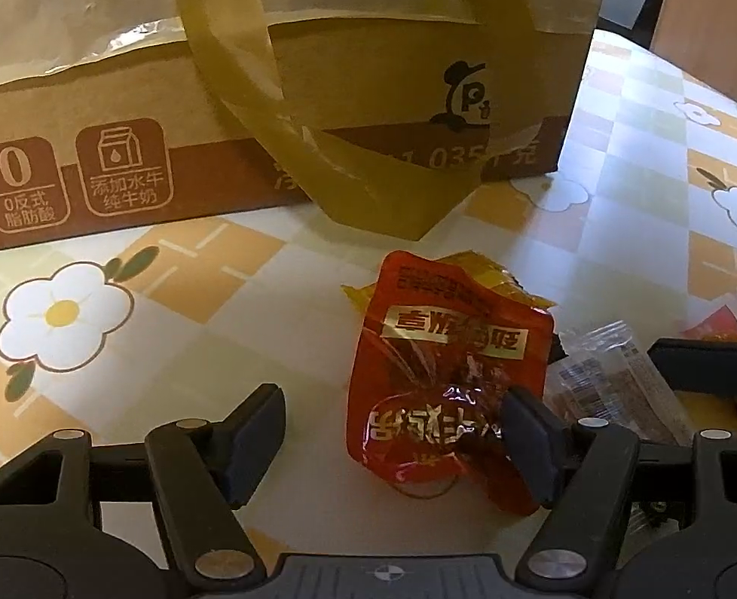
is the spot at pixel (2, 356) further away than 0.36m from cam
no
